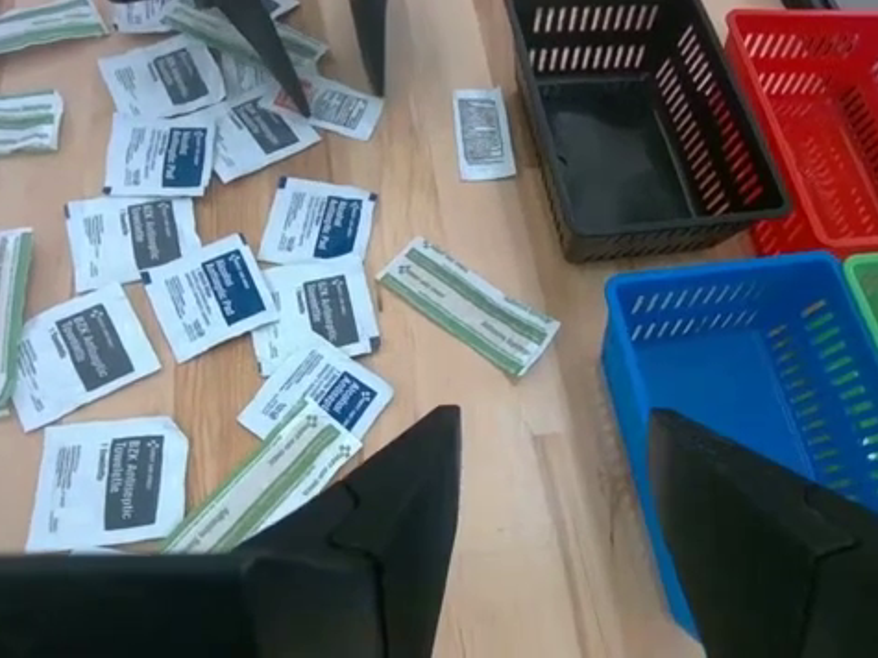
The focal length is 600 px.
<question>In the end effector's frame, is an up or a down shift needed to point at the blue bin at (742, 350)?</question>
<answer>To aim directly at the blue bin at (742, 350), the end effector must shift, in its own frame, down.</answer>
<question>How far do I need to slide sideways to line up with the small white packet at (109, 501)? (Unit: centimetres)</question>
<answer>From here, 16.6 cm left.</answer>
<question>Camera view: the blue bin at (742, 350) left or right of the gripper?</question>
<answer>Pretty sure it's right.</answer>
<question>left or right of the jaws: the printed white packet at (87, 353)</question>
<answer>Confirmed: left.</answer>
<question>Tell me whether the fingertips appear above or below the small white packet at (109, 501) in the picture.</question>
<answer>In the picture, the fingertips are above the small white packet at (109, 501).</answer>
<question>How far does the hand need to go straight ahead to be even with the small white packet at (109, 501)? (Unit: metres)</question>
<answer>Looks like 0.104 m.</answer>
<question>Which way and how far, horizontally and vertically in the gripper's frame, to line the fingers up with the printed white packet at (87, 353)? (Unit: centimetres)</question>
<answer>It's 19.0 cm left and 4.7 cm down in the gripper's frame.</answer>
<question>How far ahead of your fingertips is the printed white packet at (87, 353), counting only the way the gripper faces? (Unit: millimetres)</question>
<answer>About 145 mm along the axis.</answer>
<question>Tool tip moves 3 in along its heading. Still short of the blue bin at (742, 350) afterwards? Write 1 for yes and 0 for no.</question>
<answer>1</answer>
